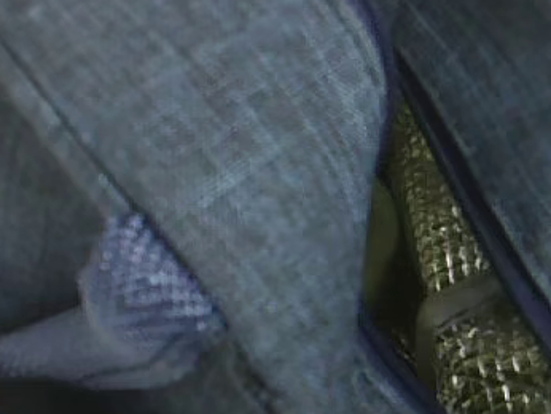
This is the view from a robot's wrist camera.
<question>Give me the depth of the bag at (x=191, y=101).
a) 10.7 centimeters
b) 40.2 centimeters
c) 5.5 centimeters
d) 20.7 centimeters</question>
<answer>a) 10.7 centimeters</answer>
<question>In the actual world, the surface at (x=201, y=247) is how far from the bag at (x=191, y=101)? Give it in cm.</question>
<answer>2.0 centimeters</answer>
<question>Find the depth of the surface at (x=126, y=268).
a) 10.4 centimeters
b) 6.3 centimeters
c) 17.2 centimeters</question>
<answer>a) 10.4 centimeters</answer>
<question>What's the camera depth reading for the surface at (x=201, y=247)?
a) 17.7 centimeters
b) 31.0 centimeters
c) 54.2 centimeters
d) 10.1 centimeters</question>
<answer>d) 10.1 centimeters</answer>
